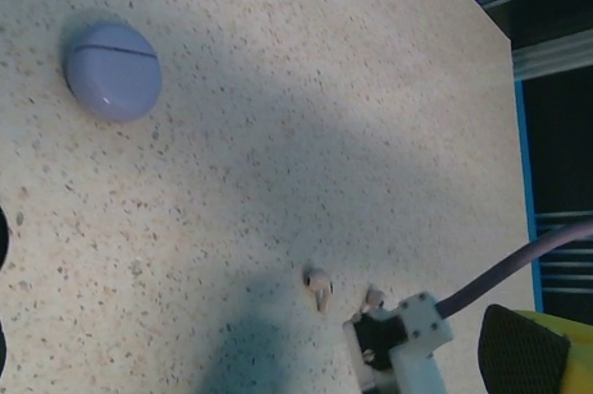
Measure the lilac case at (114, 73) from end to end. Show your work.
True size ≈ 5.0 cm
Endpoints: (85, 29), (143, 116)
Size in pixels = √((143 - 85)² + (116 - 29)²) = 105 px
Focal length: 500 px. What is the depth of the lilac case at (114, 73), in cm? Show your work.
Depth = focal length × true size / size in pixels = 500 × 5.0 / 105 = 23.8 cm
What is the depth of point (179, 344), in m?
0.262
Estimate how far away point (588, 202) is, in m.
0.722
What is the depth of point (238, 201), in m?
0.310
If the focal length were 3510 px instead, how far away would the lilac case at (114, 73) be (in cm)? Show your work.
Depth = focal length × true size / size in pixels = 3510 × 5.0 / 105 = 167.1 cm
